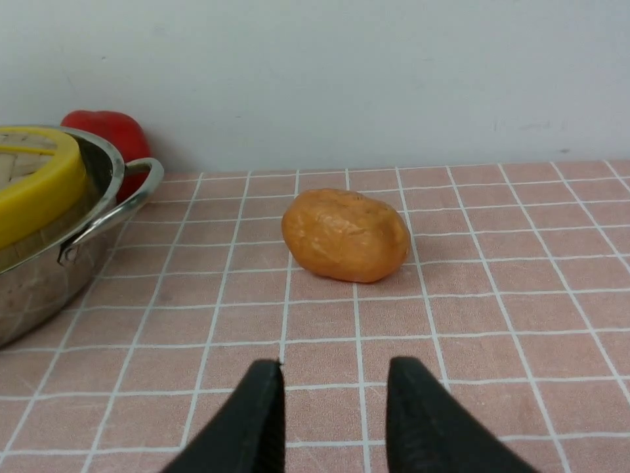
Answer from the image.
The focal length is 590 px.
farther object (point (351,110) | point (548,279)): Point (351,110)
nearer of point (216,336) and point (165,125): Point (216,336)
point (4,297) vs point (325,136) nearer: Point (4,297)
